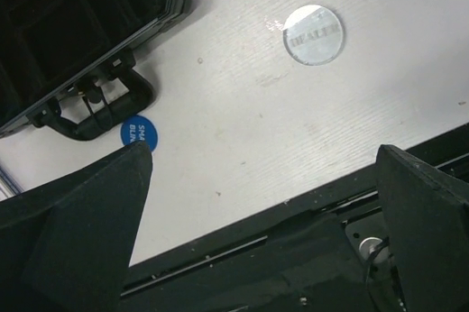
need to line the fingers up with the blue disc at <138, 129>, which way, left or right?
Left

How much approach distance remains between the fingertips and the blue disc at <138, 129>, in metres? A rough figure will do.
0.19 m

